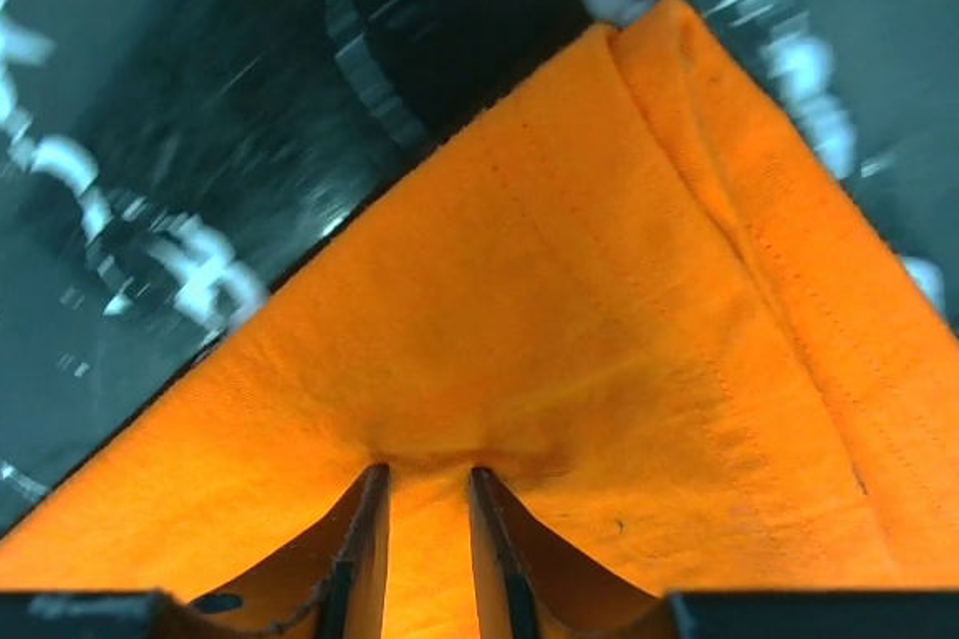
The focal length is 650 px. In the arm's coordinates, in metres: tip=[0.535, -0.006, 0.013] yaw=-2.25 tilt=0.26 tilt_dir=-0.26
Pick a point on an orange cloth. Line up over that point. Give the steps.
Orange cloth: pixel (562, 307)
Where the gripper would land: (428, 480)
Error right in the picture ≈ 0.026 m
Error up in the picture ≈ 0.048 m
Picture right, in the arm's axes = (cos(yaw), sin(yaw)) = (cos(-2.25), sin(-2.25)) = (-0.628, -0.778)
Picture up, in the arm's axes = (-sin(yaw), cos(yaw)) = (0.778, -0.628)
Move = error right * picture right + error up * picture up = 0.026 * (-0.628, -0.778) + 0.048 * (0.778, -0.628) = (0.021, -0.050) m
Target = tip + move = (0.535, -0.006) + (0.021, -0.050) = (0.556, -0.056) m
Distance to move = sqrt(0.021^2 + (-0.050)^2) = 0.054 m
Lined up to begin with (within 0.02 m)? 0.054 >= 0.02, so no
